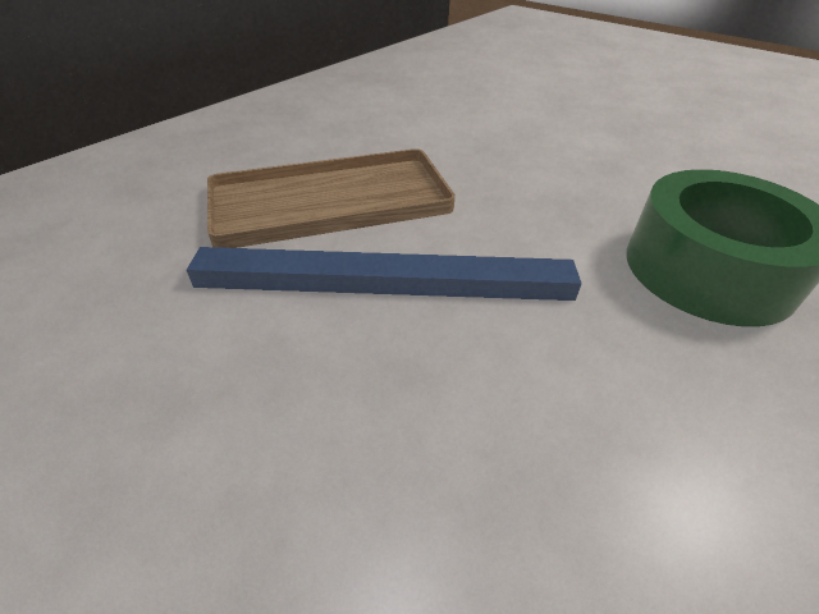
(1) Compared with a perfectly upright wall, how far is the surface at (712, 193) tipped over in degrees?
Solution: ~0°
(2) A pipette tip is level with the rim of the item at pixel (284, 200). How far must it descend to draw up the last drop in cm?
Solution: ~1.0 cm
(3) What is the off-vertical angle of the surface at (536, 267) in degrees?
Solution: ~90°
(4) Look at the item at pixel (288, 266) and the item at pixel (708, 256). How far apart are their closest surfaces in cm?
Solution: ~4.7 cm
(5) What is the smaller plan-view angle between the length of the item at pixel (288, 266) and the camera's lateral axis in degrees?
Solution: ~2°
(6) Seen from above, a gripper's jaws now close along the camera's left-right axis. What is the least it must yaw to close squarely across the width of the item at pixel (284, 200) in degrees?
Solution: ~72°
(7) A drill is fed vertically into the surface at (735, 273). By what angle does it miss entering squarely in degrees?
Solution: ~90°
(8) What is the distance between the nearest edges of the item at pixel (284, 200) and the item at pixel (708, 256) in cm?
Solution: ~13.4 cm
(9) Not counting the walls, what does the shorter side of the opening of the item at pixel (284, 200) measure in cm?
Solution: ~8.8 cm
